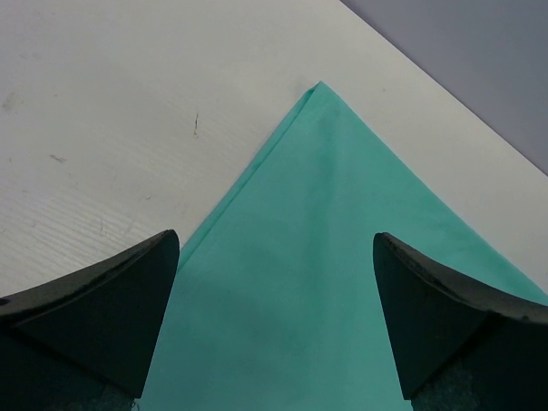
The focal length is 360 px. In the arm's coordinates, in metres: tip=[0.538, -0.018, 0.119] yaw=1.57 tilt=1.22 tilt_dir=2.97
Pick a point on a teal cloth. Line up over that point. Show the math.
Teal cloth: pixel (275, 324)
Spot straight below the gripper: (219, 262)
Error right in the picture: about 0.040 m
Error up in the picture: about -0.039 m
Picture right, in the arm's axes = (cos(yaw), sin(yaw)) = (cos(1.57), sin(1.57)) = (0.001, 1.000)
Picture up, in the arm's axes = (-sin(yaw), cos(yaw)) = (-1.000, 0.001)
Move = error right * picture right + error up * picture up = 0.040 * (0.001, 1.000) + (-0.039) * (-1.000, 0.001) = (0.039, 0.040) m
Goal = tip + move = (0.538, -0.018) + (0.039, 0.040) = (0.577, 0.022) m
Length of the move = sqrt(0.039^2 + 0.040^2) = 0.056 m
Lined up before moving (within 0.02 m)? 0.056 >= 0.02, so no
